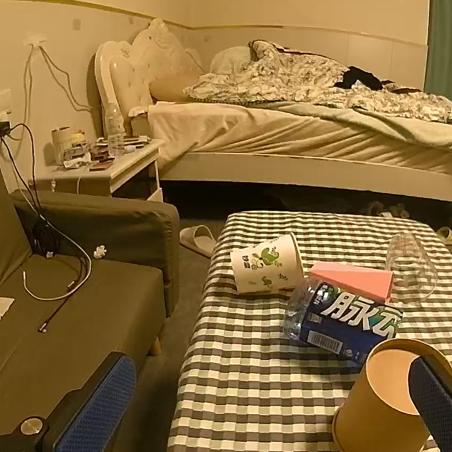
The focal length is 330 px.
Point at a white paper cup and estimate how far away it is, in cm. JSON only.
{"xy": [270, 265], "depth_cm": 38.3}
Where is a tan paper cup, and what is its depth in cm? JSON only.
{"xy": [378, 429], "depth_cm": 20.4}
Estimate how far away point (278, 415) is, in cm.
27.4
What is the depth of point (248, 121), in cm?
136.5
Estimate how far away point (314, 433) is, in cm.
25.9
